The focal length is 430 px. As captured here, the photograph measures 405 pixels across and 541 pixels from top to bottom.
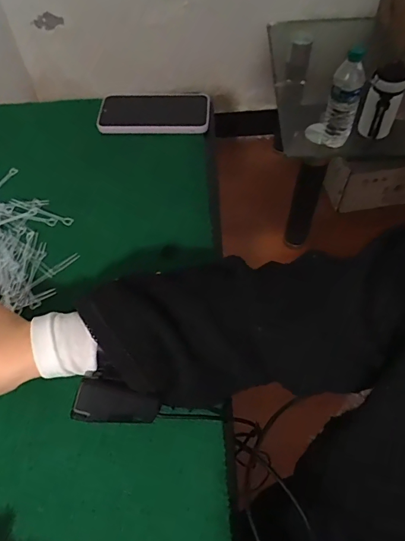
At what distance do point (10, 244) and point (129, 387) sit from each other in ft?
0.846

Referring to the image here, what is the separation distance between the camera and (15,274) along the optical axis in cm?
46.6

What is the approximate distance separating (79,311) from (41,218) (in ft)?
0.673

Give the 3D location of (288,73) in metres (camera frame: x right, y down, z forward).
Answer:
(0.278, -0.635, 1.402)

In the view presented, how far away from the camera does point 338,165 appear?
126.7 centimetres

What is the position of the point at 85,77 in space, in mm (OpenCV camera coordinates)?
(-423, -696, 1544)

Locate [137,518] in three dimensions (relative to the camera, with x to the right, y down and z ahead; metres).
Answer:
(-0.052, 0.199, 0.338)

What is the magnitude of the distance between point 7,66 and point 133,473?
146.1cm

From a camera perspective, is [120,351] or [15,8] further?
[15,8]

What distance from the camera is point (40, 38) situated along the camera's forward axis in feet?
4.584

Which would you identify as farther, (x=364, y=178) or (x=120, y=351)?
(x=364, y=178)

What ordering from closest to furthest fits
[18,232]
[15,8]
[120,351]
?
[120,351], [18,232], [15,8]

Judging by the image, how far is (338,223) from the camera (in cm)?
142.8

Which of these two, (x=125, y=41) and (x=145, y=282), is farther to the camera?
(x=125, y=41)

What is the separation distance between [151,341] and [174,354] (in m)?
0.022

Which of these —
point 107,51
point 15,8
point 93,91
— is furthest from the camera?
point 93,91

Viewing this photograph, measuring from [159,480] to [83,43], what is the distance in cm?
147.2

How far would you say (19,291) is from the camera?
45.8cm

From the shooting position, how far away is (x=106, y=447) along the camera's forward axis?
1.217ft

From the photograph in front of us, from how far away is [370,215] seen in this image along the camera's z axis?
4.721ft

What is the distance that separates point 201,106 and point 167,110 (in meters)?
0.052

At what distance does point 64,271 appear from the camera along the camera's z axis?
478mm

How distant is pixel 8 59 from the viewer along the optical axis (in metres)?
1.391
